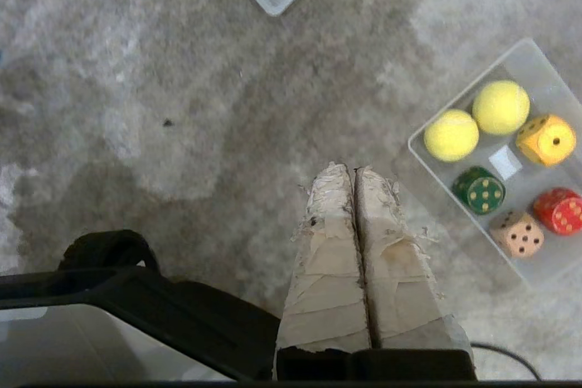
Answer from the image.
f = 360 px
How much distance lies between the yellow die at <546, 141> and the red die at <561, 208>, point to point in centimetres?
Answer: Best guess: 9 centimetres.
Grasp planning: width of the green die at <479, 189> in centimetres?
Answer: The green die at <479, 189>: about 6 centimetres.
